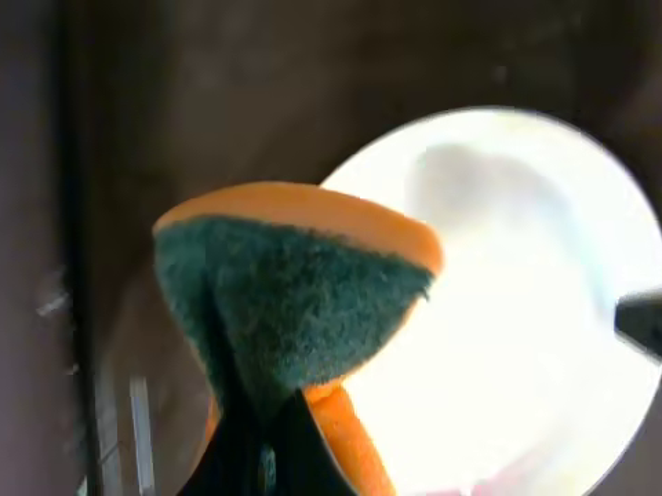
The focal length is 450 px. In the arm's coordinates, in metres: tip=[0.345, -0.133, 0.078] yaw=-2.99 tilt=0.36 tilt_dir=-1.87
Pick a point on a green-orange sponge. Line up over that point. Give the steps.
Green-orange sponge: pixel (293, 298)
Going straight down, the gripper lands at: (236, 306)
Offset right in the image ≈ 0.004 m
Offset up in the image ≈ 0.026 m
Image right, in the arm's axes = (cos(yaw), sin(yaw)) = (cos(-2.99), sin(-2.99)) = (-0.989, -0.151)
Image up, in the arm's axes = (-sin(yaw), cos(yaw)) = (0.151, -0.989)
Move = offset right × image right + offset up × image up = 0.004 × (-0.989, -0.151) + 0.026 × (0.151, -0.989) = (0.000, -0.026) m
Goal = tip + move = (0.345, -0.133) + (0.000, -0.026) = (0.345, -0.159) m
Length of the move = √(0.000² + (-0.026)²) = 0.026 m
Lined up already (within 0.02 m)? 0.026 ≥ 0.02, so no
